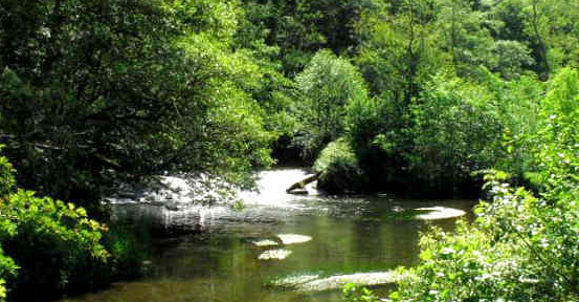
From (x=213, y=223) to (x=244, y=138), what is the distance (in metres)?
4.99

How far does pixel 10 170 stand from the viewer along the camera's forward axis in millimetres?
5918

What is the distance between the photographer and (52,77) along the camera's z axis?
15832 millimetres

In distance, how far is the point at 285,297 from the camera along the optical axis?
1349cm

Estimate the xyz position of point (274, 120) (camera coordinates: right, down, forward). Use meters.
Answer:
(-0.64, -1.31, 26.42)

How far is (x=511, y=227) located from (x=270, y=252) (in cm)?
1221

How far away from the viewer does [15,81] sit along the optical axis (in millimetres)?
14032

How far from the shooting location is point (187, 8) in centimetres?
1935

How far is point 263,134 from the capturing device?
19153 millimetres

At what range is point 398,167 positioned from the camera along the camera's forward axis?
35.9 m

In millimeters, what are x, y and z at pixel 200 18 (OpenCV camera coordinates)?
(-2843, -4239, 19682)

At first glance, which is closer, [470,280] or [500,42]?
[470,280]

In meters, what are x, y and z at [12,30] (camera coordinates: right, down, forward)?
(-7.23, -3.13, 15.55)

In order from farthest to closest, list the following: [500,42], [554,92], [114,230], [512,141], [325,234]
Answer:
[500,42], [554,92], [325,234], [114,230], [512,141]

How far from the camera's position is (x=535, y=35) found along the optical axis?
203ft

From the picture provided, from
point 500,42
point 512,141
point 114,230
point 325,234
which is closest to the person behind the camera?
point 512,141

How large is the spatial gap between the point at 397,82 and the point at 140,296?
28286mm

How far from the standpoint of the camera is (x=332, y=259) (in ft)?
55.6

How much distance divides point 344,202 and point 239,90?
11.0 metres

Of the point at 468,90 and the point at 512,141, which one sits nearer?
the point at 512,141

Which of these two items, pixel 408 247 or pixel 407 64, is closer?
pixel 408 247

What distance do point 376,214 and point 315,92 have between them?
20542 mm

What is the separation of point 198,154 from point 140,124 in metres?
1.89
